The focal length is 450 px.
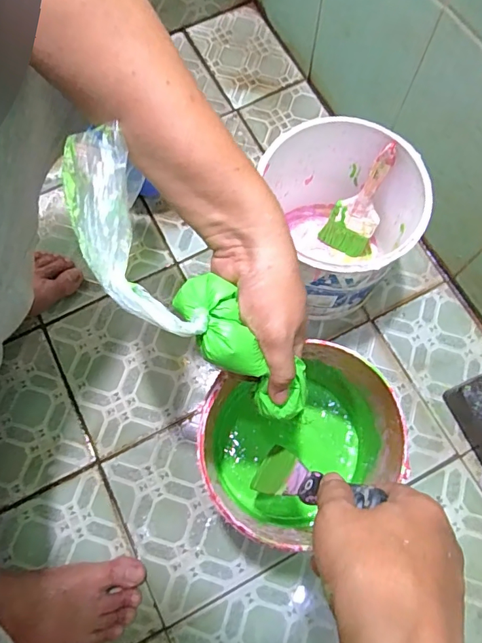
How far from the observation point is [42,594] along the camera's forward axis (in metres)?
0.486

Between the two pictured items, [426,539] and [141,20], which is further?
[141,20]

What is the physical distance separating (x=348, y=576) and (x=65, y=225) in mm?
642

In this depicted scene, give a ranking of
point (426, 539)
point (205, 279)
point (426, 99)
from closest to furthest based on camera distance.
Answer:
point (426, 539) → point (205, 279) → point (426, 99)

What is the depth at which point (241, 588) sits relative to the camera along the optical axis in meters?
0.523

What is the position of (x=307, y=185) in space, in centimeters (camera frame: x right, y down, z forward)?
(9.2, -18.8, 61.6)

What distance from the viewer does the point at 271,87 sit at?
2.477 feet

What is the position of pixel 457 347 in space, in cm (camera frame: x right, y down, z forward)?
(29.6, 3.5, 61.0)

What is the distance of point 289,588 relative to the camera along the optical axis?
20.66 inches

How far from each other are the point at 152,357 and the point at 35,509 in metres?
0.233

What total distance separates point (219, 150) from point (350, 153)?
319mm

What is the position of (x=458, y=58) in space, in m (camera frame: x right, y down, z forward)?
(0.231, -0.280, 0.475)

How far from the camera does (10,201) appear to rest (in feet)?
1.210

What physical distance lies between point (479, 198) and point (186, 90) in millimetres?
410

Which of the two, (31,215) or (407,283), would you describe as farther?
(407,283)

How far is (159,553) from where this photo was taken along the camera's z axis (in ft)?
1.755

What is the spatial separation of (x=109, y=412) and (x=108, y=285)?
0.336 metres

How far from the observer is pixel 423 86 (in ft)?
1.785

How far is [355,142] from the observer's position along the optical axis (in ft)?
1.727

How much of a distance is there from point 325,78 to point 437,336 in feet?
1.467

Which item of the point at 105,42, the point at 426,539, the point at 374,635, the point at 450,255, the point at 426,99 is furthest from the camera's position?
the point at 450,255

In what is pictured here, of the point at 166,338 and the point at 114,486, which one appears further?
the point at 166,338

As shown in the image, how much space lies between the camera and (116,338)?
621 mm
